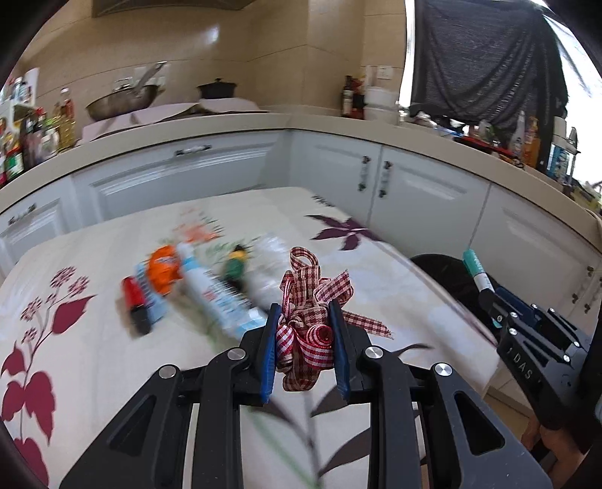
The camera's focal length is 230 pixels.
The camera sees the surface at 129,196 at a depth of 52.0 centimetres.
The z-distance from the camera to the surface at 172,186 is 61.4 centimetres.
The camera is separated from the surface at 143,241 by 30.2 centimetres.
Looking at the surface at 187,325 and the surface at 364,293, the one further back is the surface at 364,293.
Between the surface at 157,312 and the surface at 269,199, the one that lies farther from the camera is the surface at 269,199.
